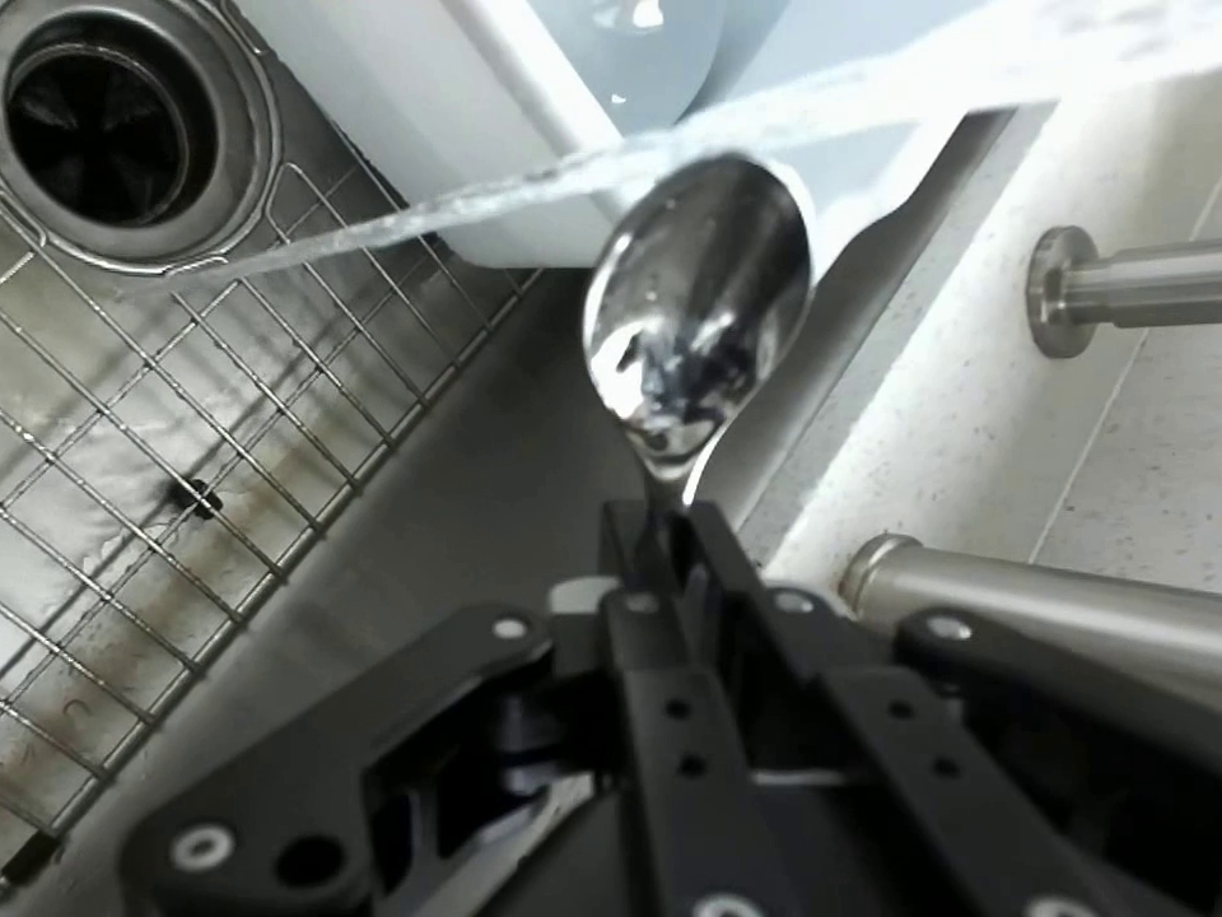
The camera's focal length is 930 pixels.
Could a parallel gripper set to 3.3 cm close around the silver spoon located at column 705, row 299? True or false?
False
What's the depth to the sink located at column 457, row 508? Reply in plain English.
Roughly 41.5 cm.
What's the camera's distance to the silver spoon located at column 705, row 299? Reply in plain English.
I'd estimate 16.3 cm.
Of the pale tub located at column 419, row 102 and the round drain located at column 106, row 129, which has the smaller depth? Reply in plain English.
The pale tub is closest.
